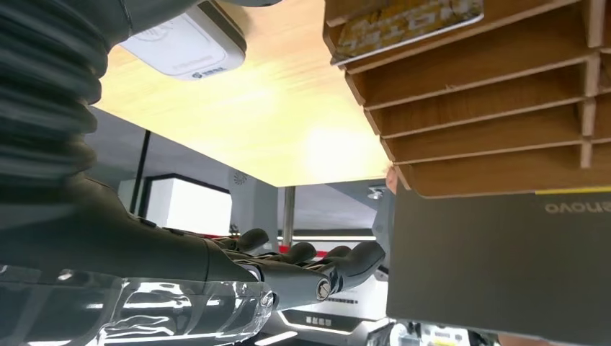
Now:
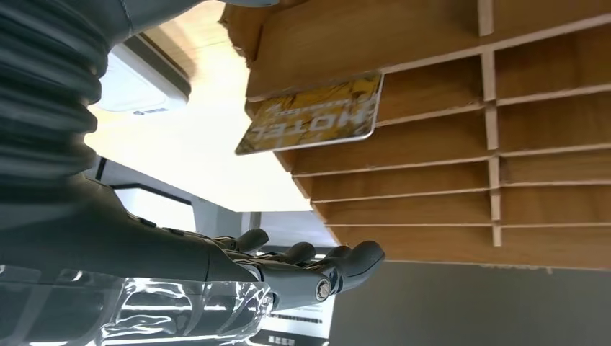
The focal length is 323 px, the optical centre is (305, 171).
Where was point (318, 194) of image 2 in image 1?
[389, 128]
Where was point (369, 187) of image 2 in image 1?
[444, 114]
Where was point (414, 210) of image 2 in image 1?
[491, 137]
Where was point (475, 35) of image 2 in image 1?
out of view
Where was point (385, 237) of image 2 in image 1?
[454, 173]
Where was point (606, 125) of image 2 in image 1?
out of view
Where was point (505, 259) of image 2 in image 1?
[592, 180]
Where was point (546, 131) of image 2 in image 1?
out of view
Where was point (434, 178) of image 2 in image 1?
[516, 96]
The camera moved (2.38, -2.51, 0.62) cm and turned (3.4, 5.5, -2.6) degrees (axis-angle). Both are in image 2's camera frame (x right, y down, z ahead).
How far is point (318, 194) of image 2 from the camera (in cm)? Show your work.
Match in image 1: (389, 128)
Lens distortion: small
Without the rotation = (389, 128) rotated by (-3.4, -5.5, 2.6) degrees = (358, 151)
Disparity in y = 151 - 194 = -43 px
Pixels from centre = 151 - 171 = -20 px
Depth = (focal length × move down - pixels from centre × move ahead) / disparity = (323 × (-2.51) - (-20) × 0.62) / (-43) = (-810.73 - (-12.4)) / (-43) = -798.33 / (-43) = 18.6 cm
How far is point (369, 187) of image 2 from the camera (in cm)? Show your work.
Match in image 1: (444, 114)
Lens distortion: small
Without the rotation = (444, 114) rotated by (-3.4, -5.5, 2.6) degrees = (410, 141)
Disparity in y = 141 - 187 = -46 px
Pixels from centre = 141 - 171 = -30 px
Depth = (focal length × move down - pixels from centre × move ahead) / disparity = (323 × (-2.51) - (-30) × 0.62) / (-46) = (-810.73 - (-18.6)) / (-46) = -792.13 / (-46) = 17.2 cm
